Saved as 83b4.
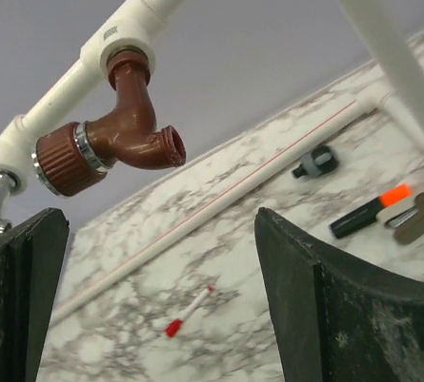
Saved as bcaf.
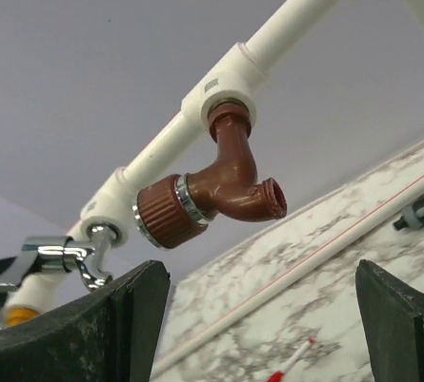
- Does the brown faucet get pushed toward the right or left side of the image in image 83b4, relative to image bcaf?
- Left
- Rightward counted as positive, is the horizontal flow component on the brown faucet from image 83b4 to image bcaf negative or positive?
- Positive
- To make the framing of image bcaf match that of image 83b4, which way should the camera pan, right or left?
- Right
